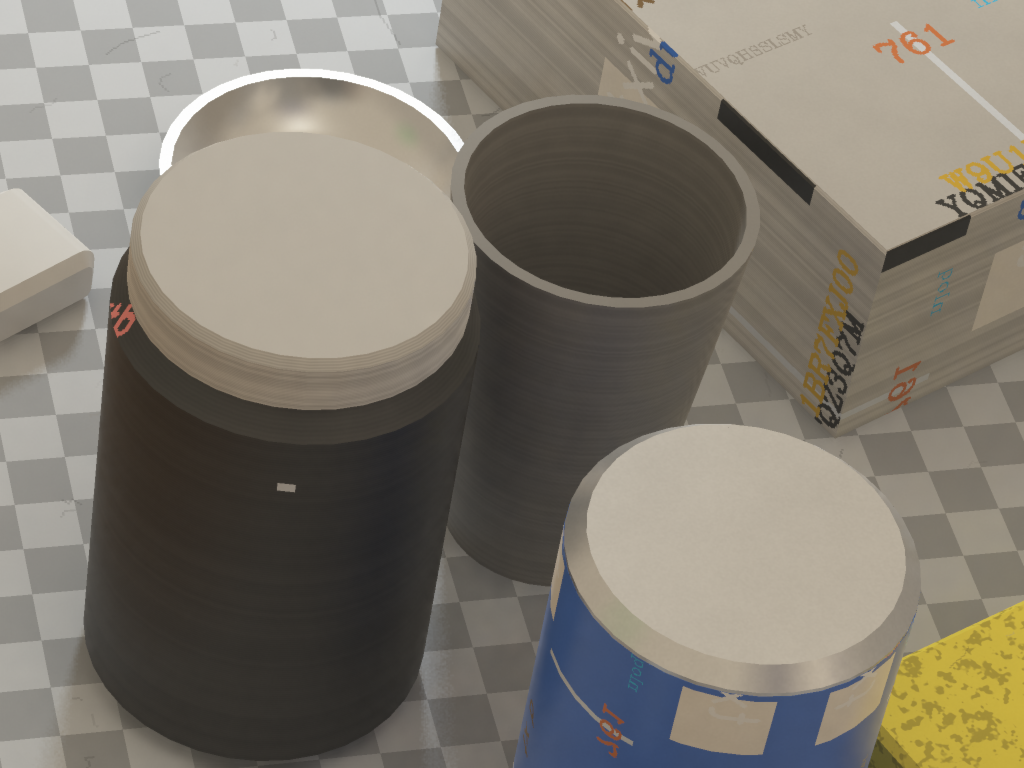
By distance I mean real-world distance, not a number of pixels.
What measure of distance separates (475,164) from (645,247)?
0.06 m

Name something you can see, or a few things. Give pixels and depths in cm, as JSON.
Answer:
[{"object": "cup", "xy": [571, 350], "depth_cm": 84.0}]

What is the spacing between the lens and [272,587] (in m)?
0.81

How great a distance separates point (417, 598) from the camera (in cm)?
84.1

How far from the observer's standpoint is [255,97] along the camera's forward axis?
99.7 cm

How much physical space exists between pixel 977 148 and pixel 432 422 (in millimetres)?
209

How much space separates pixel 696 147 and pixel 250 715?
0.542 feet

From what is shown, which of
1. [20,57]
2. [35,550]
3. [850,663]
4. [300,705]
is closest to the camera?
[850,663]

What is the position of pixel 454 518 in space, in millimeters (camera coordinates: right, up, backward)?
(-14, -32, -909)

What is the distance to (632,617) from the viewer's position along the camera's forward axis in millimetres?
756

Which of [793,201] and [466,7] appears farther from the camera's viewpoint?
[466,7]

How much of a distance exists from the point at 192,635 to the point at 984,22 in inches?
11.21

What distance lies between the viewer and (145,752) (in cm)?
85.6

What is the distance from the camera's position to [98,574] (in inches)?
33.24

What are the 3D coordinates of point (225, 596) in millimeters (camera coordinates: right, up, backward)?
(-61, -45, -813)

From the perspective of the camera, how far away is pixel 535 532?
2.926 feet

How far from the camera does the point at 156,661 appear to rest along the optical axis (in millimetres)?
837
